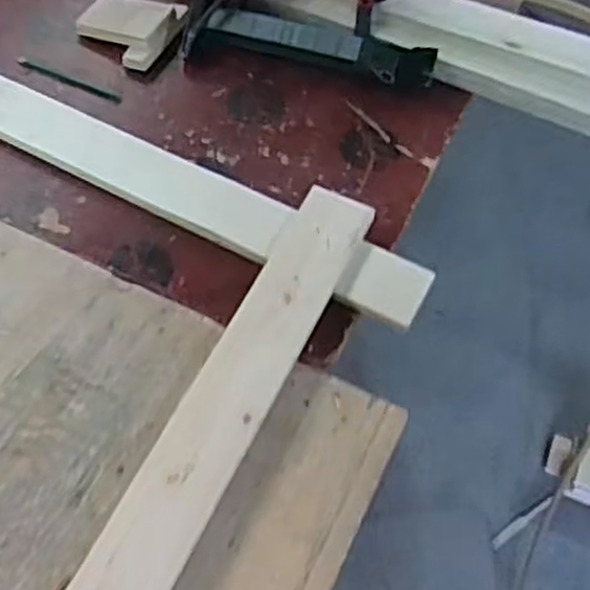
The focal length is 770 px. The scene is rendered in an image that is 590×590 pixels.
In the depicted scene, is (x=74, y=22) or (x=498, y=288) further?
(x=498, y=288)

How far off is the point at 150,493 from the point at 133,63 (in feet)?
1.763

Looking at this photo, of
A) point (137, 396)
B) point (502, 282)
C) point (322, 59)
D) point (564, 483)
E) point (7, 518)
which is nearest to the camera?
point (7, 518)

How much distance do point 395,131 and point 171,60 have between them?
0.289 metres

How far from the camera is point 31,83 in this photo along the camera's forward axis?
905 millimetres

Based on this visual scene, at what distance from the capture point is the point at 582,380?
5.099 ft

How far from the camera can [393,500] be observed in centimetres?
130.9

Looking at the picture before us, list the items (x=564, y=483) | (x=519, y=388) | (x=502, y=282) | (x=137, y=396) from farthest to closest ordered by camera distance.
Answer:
(x=502, y=282) > (x=519, y=388) > (x=564, y=483) > (x=137, y=396)

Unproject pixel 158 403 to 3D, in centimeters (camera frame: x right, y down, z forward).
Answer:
(-12.7, 10.0, 70.4)

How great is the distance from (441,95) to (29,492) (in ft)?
2.104

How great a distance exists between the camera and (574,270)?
5.192 feet

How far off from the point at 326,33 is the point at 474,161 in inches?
29.84

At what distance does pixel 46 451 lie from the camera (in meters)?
0.671

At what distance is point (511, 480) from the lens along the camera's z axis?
1372mm

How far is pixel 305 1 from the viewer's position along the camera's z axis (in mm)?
975

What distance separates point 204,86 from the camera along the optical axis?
92.2 centimetres

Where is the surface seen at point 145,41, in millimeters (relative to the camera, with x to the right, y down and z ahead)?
(-181, -308, 932)

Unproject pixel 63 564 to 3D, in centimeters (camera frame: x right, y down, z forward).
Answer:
(-19.1, 22.2, 61.8)

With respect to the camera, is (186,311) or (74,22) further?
(74,22)

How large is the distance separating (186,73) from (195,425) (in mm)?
470

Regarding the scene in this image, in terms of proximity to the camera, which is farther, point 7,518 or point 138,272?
point 138,272

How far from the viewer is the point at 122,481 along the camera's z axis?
25.97 inches

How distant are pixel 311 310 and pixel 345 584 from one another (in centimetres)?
64.4
